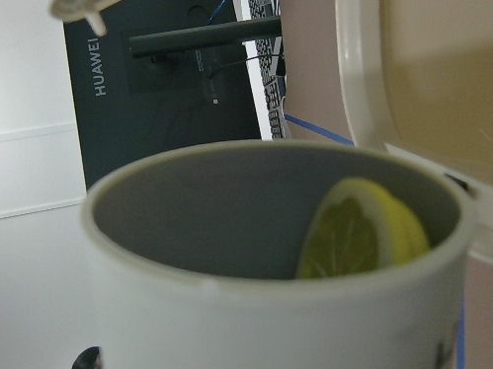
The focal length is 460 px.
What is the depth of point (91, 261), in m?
0.090
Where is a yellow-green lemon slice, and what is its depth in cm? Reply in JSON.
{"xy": [362, 229], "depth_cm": 11.3}
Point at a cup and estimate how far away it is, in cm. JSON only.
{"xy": [268, 309], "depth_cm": 7.0}
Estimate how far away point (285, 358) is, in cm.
7.3
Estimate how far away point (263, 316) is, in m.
0.070
